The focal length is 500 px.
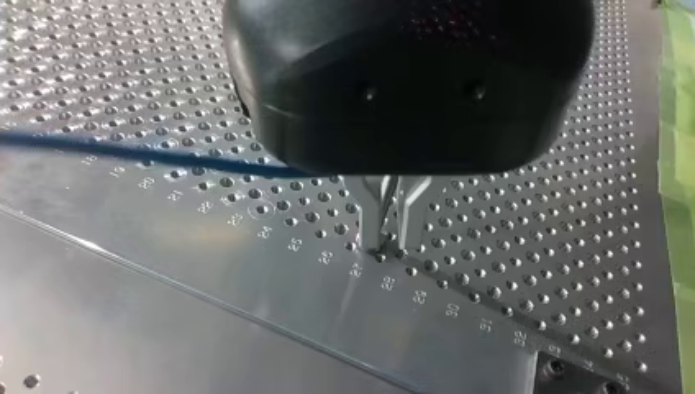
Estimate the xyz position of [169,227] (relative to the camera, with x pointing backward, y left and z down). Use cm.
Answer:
(-28.8, 10.6, 0.9)

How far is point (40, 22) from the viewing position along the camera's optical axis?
39.7 centimetres

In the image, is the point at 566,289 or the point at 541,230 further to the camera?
the point at 541,230

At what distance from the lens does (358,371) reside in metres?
0.251

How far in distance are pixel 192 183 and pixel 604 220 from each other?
0.288 m

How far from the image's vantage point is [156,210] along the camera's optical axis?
0.966 feet

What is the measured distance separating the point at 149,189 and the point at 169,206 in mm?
18

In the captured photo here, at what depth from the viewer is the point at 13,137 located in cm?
31.1

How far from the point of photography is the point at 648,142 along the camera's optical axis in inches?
17.46

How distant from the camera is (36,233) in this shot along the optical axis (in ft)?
0.884

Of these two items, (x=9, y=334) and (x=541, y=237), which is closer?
(x=9, y=334)

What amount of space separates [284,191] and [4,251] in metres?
0.155

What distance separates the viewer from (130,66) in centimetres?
38.0

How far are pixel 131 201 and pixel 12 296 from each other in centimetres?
7.9

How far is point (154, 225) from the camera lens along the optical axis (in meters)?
0.287

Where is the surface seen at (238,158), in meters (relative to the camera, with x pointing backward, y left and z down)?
(-0.337, 0.078, -0.037)

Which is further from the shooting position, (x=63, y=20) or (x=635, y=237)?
(x=63, y=20)

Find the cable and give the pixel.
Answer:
(138,151)
